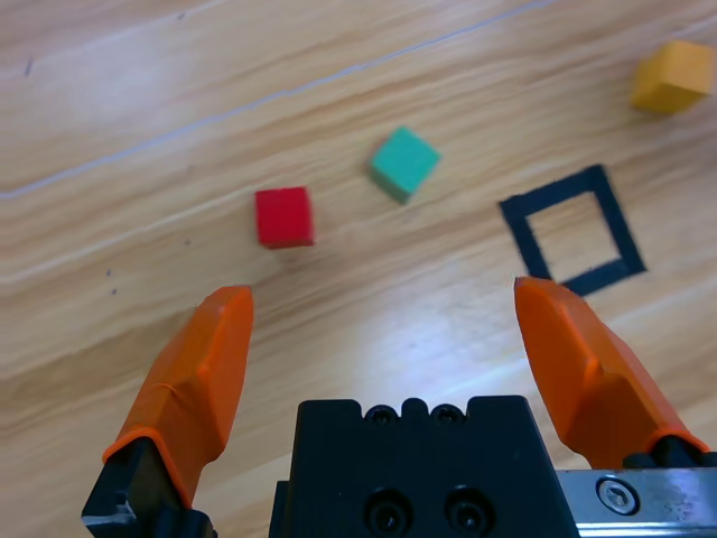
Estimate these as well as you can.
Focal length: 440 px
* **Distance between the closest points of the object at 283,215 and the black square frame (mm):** 162
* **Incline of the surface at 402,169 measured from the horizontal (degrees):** 2
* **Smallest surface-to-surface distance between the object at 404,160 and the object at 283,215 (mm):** 51
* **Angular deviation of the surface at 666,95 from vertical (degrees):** 1
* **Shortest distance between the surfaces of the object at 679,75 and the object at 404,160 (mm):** 190
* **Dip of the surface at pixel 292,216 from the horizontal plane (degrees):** 1
